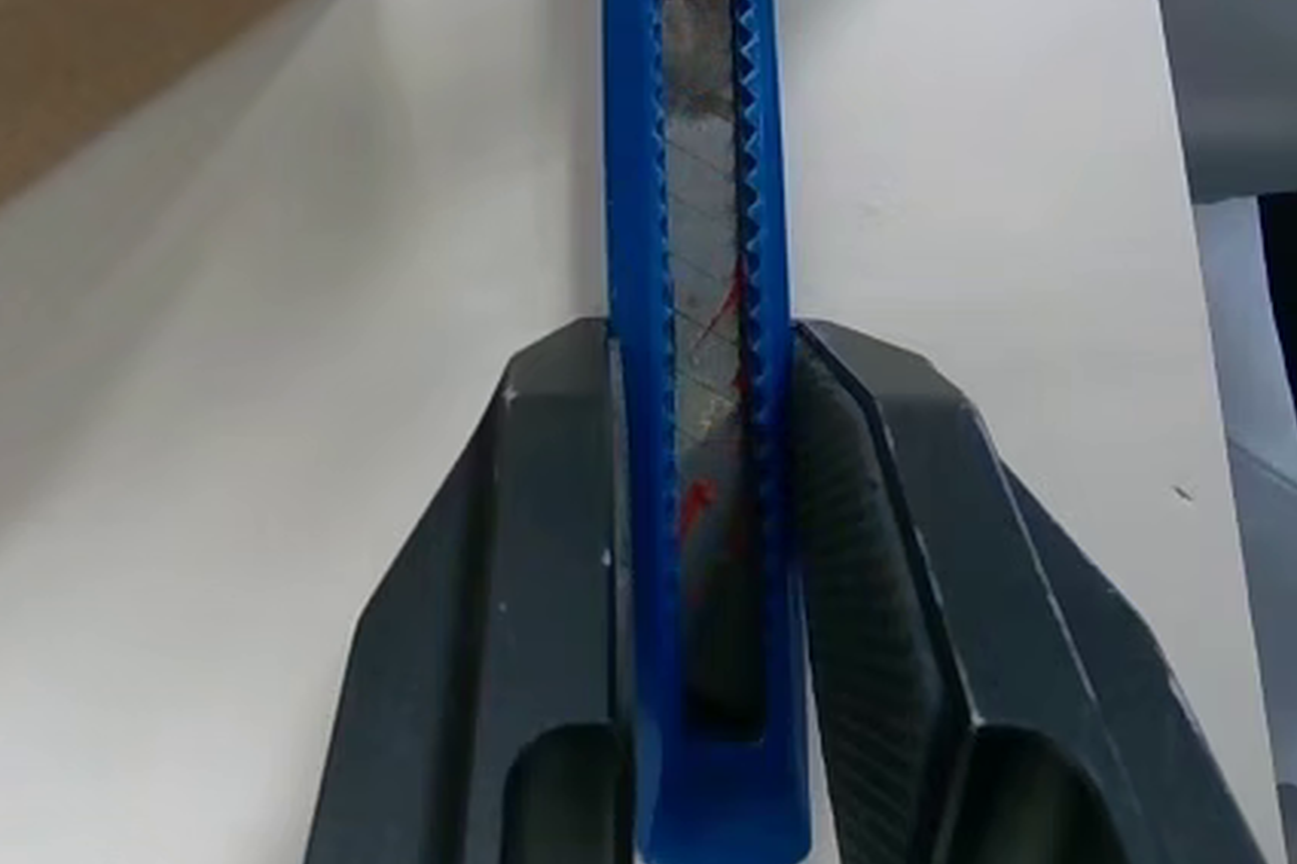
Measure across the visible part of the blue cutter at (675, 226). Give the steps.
Actual span ≈ 1.6 cm
Edge pixels: (604, 229), (784, 223)
Span in pixels = √((784 − 604)² + (229 − 223)²) = 180 px
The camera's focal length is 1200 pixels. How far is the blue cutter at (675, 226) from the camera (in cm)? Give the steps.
Distance from the camera = focal length × actual span / span in pixels = 1200 × 1.6 / 180 = 10.7 cm
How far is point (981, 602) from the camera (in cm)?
6.5
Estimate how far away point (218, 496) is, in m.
0.117
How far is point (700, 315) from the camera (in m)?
0.100
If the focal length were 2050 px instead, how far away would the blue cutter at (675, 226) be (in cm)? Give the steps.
Distance from the camera = focal length × actual span / span in pixels = 2050 × 1.6 / 180 = 18.2 cm
